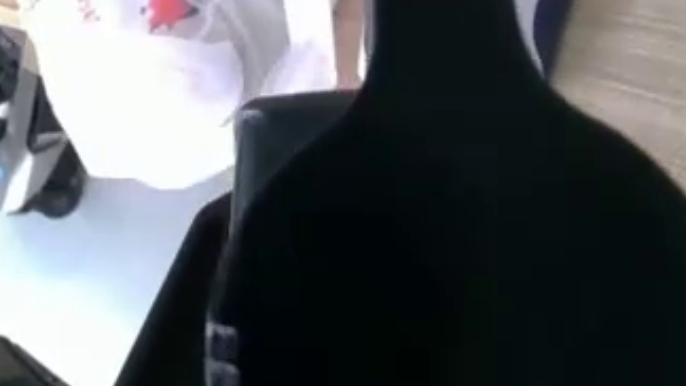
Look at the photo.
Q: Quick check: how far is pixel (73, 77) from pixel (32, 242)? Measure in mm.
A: approx. 2034mm
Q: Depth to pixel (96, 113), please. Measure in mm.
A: approx. 513mm
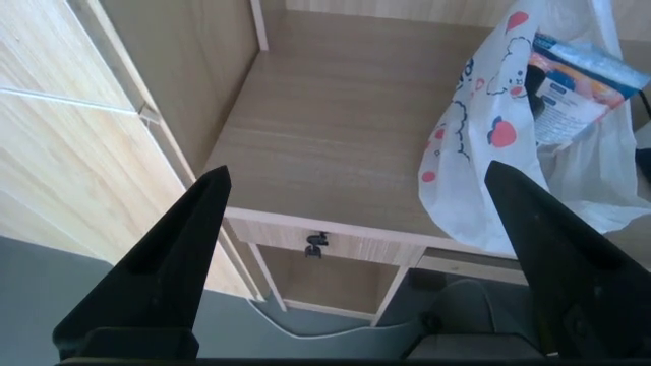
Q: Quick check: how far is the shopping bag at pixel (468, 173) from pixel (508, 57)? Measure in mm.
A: approx. 128mm
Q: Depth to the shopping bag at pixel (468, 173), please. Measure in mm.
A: approx. 389mm
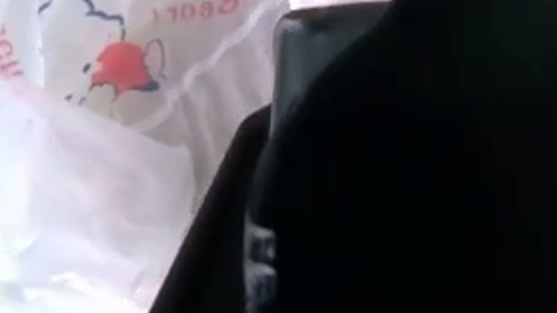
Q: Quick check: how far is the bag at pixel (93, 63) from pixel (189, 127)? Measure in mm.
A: approx. 82mm
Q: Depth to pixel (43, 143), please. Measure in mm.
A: approx. 382mm
